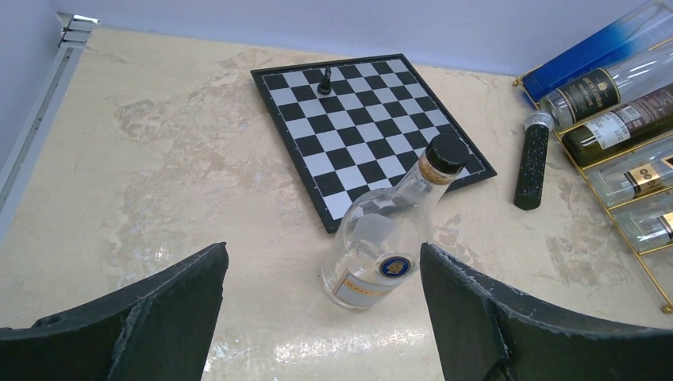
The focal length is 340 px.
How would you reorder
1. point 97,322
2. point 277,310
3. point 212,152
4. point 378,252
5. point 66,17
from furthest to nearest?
point 66,17
point 212,152
point 277,310
point 378,252
point 97,322

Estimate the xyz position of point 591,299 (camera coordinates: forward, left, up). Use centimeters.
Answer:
(49.8, -36.9, -15.7)

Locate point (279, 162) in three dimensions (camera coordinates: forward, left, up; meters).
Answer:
(0.505, 0.092, 0.046)

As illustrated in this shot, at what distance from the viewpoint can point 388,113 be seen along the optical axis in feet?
1.929

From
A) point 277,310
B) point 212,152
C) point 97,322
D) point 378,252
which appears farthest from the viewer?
point 212,152

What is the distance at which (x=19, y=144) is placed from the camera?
0.440 metres

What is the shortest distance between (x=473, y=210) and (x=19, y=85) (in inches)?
27.11

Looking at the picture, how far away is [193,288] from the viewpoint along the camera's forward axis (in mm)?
104

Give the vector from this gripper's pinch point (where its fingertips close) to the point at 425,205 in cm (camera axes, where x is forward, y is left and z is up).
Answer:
(11.7, -7.3, 1.5)

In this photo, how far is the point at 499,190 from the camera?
0.577 metres

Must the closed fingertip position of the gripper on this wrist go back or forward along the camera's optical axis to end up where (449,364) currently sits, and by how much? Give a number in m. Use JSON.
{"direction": "back", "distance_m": 0.032}

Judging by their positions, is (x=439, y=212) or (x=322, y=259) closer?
(x=322, y=259)

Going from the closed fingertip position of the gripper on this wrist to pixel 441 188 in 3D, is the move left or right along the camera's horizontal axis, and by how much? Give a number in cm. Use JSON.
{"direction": "right", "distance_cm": 8.0}

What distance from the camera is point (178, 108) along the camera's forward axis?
20.28 inches

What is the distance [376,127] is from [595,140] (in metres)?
0.393

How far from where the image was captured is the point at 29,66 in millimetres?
499

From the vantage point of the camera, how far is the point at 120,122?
478 millimetres

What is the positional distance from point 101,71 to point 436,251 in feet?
1.966

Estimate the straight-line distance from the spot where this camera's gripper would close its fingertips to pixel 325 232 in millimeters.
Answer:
313

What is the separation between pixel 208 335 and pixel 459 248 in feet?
1.427

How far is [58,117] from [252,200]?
289 millimetres

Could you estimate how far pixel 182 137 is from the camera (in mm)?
489

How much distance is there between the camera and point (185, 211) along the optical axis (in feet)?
1.412

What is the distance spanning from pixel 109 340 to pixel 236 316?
34.2 centimetres

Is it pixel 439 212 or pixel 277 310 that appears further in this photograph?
pixel 439 212

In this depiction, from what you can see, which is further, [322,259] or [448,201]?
[448,201]

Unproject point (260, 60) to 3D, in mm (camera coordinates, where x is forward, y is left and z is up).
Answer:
(617, 148, 241)
